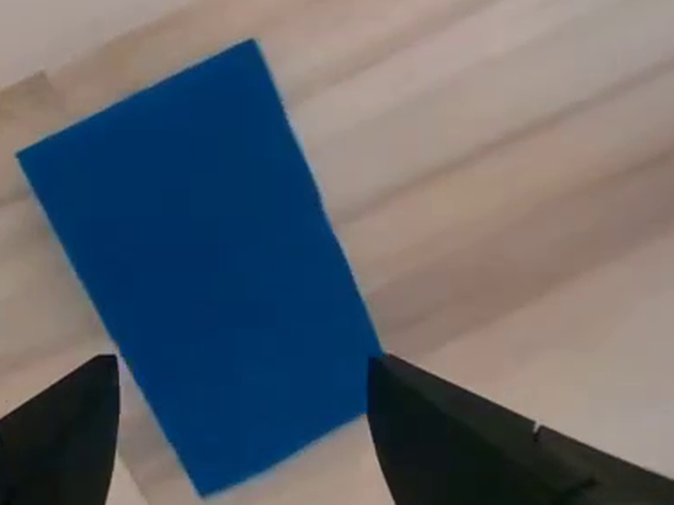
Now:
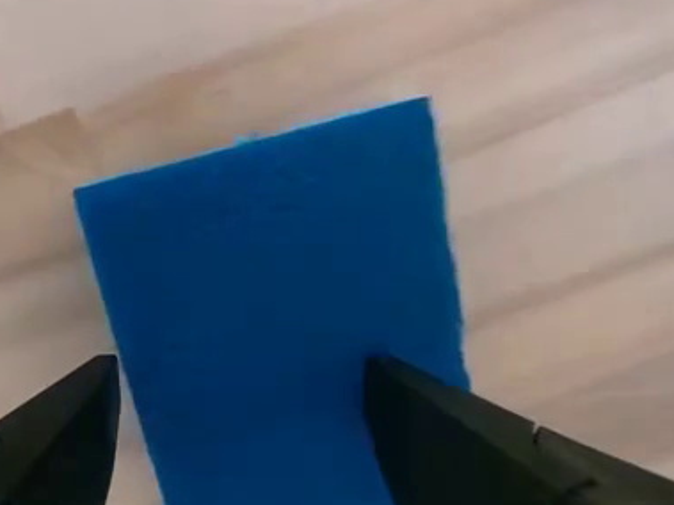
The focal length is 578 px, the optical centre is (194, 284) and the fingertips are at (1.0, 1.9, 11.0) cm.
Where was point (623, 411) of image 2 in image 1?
[473, 275]
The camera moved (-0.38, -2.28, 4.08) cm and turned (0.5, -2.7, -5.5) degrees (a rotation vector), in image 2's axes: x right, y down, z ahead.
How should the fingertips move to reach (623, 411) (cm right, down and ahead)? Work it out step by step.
Same point in image 1: (473, 275)
Lens distortion: small
Without the rotation = (473, 275) rotated by (-0.5, 2.7, 5.5) degrees = (507, 309)
Parallax in x = 507 − 623 = -116 px
Pixels from centre = 507 − 194 = 313 px
Depth = (focal length × move right − pixels from centre × move ahead) / parallax = (578 × (-0.38) − 313 × 4.08) / (-116) = (-219.64 − 1277.04) / (-116) = -1496.68 / (-116) = 12.9 cm
Right of the camera = (x − centre x) × depth / focal length = (623 − 194) × 12.9 / 578 = 9.6 cm
Down from the camera = (y − centre y) × depth / focal length = (411 − 284) × 12.9 / 578 = 2.8 cm
Offset = (right, down, depth) − fingertips = (9.6, 2.8, 12.9) − (1.0, 1.9, 11.0) = (8.6, 0.9, 1.9) cm
Between the fingers? no
